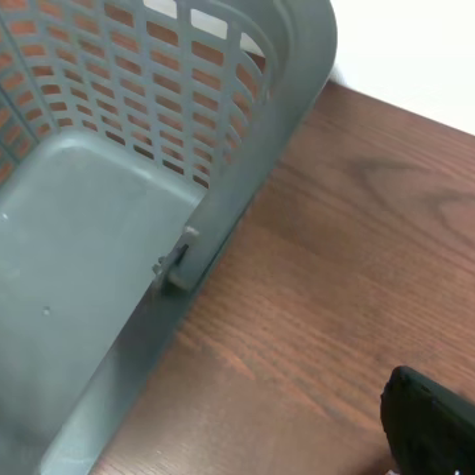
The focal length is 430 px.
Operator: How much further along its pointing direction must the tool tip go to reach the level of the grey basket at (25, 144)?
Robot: 37.4 centimetres
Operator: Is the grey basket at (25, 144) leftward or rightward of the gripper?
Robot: Left
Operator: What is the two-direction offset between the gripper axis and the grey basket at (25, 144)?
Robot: Left 17.5 centimetres, down 3.7 centimetres
